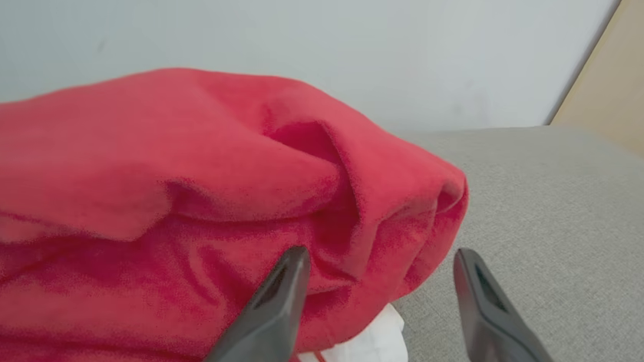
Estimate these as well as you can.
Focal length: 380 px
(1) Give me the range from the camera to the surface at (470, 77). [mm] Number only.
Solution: 750
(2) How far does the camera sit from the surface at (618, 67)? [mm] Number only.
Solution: 788
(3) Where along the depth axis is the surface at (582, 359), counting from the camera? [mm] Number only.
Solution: 175
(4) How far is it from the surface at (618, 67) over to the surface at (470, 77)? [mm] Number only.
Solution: 377
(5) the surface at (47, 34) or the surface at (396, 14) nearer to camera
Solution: surface at (47, 34)
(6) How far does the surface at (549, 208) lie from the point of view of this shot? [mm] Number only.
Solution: 319
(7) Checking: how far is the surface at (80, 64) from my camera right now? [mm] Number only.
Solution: 466
